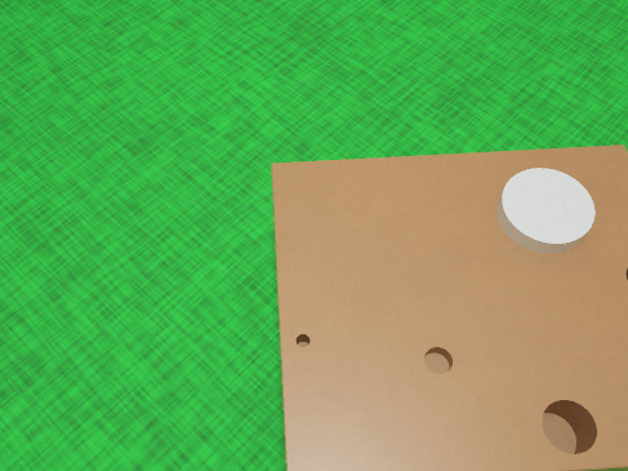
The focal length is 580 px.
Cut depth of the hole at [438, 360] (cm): 0.7 centimeters
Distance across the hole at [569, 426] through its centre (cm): 2.1 centimeters
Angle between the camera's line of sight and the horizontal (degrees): 58 deg
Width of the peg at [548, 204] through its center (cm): 4.2 centimeters
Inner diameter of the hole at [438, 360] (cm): 1.2 centimeters
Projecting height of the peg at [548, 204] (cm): 0.9 centimeters
